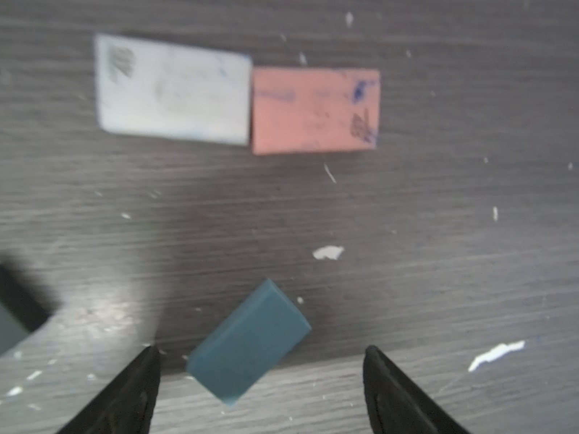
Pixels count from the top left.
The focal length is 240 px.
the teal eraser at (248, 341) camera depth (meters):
0.090
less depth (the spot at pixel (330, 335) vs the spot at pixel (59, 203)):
spot at pixel (59, 203)
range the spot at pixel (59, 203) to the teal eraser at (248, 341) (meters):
0.079
